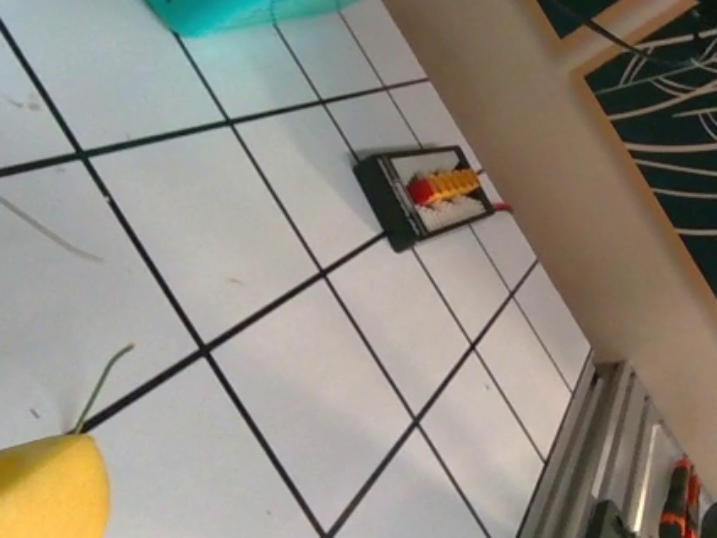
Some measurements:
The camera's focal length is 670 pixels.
Estimate depth: the surface at (56, 291). Answer: Approx. 26.5 centimetres.
The surface at (525, 367) and the surface at (359, 530): which of them is farther from the lens? Answer: The surface at (525, 367).
Give the depth of the surface at (279, 422) relative to the camera. Answer: Approx. 31.7 centimetres.
Depth-wise, which is further back, the surface at (503, 417) or the surface at (207, 442)? Answer: The surface at (503, 417).
